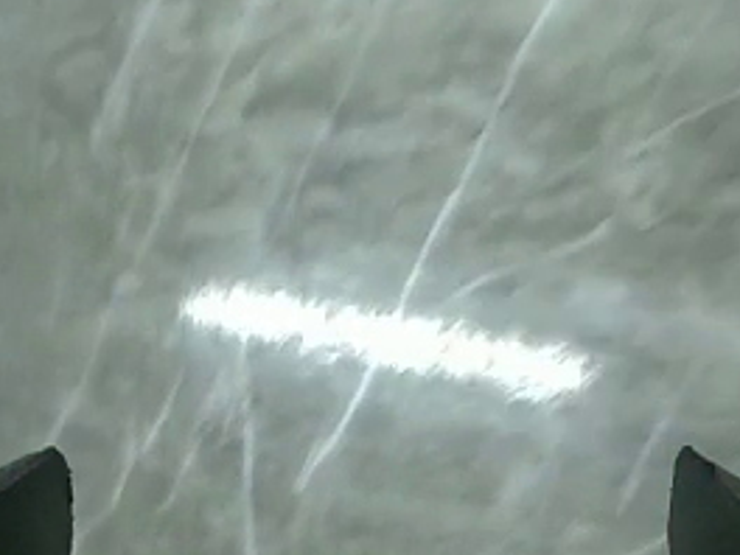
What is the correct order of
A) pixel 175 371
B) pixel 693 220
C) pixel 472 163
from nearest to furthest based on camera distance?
pixel 693 220
pixel 472 163
pixel 175 371

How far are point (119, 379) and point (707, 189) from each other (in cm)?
18.4

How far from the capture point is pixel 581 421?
283 millimetres

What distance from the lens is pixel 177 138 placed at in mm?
320

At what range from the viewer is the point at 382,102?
0.293 meters

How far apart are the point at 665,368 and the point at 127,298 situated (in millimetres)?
161

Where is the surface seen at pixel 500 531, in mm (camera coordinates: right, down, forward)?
(36, 69, 296)

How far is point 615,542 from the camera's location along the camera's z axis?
284 millimetres

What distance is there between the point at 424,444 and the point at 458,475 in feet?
0.041

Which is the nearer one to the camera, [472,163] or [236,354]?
[472,163]

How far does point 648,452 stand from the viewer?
0.908ft

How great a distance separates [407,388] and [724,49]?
11.9cm

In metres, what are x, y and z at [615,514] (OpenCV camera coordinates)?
(0.064, 0.062, 0.283)

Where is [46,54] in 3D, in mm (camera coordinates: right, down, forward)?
(-96, -66, 334)

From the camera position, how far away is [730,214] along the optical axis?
0.856 feet

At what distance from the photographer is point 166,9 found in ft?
1.034

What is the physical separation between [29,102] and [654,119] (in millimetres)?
187

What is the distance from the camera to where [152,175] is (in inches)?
12.79

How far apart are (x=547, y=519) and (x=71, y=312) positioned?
160 millimetres

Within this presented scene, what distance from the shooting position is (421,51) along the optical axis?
0.287 metres

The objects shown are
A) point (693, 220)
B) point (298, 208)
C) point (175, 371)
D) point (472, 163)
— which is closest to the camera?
point (693, 220)

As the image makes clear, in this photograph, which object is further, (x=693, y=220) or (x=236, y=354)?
(x=236, y=354)

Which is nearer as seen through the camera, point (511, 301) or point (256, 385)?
point (511, 301)
